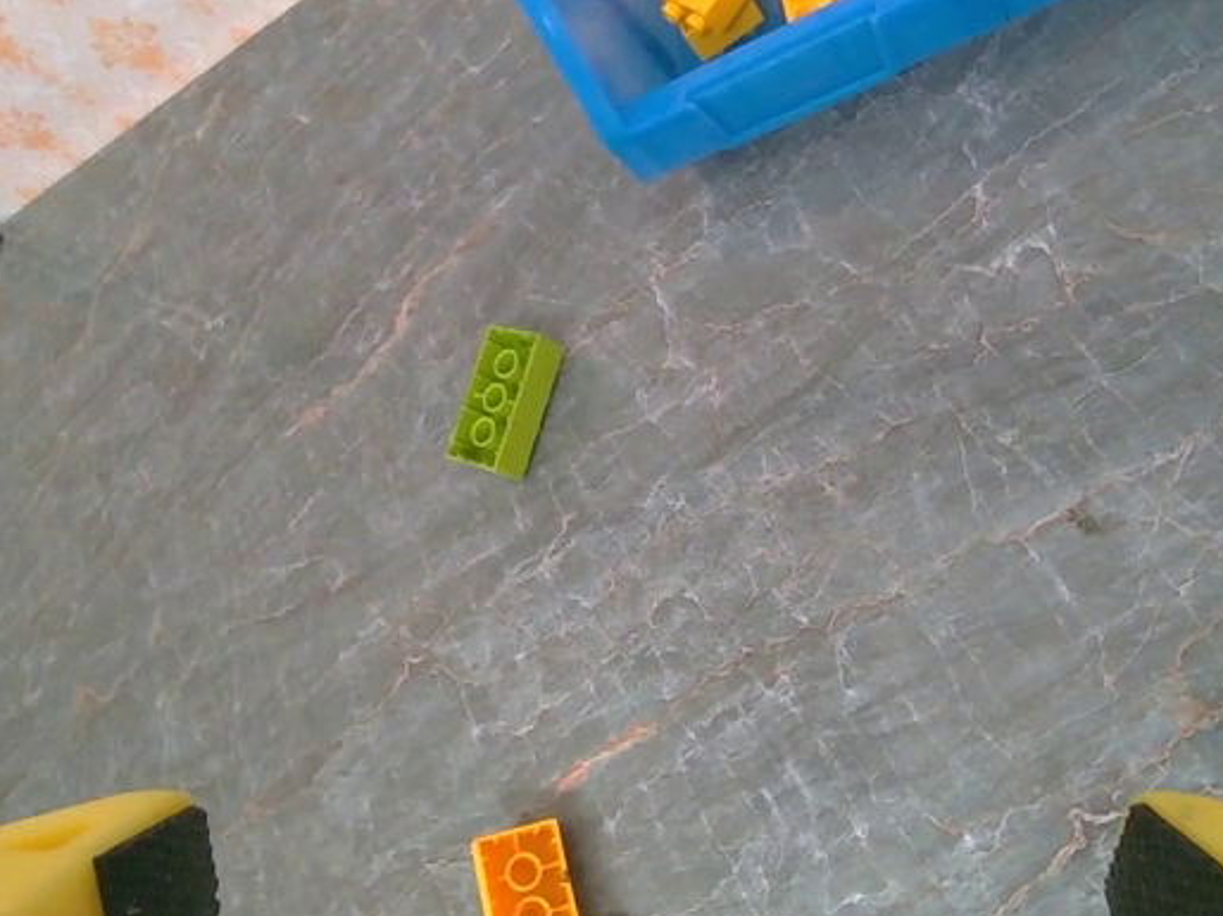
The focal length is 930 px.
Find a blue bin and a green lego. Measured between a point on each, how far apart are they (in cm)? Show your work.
Blue bin: pixel (665, 110), depth ~ 35.2 cm
Green lego: pixel (517, 367), depth ~ 41.2 cm
Difference in the image plane ~ 11.1 cm
Depth difference = 41.2 - 35.2 = 6.0 cm
Total distance = sqrt(difference in the image plane**2 + depth difference**2) = sqrt(11.1**2 + 6.0**2) = 12.6 cm
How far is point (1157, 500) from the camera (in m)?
0.290
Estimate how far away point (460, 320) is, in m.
0.469
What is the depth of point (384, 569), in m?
0.458
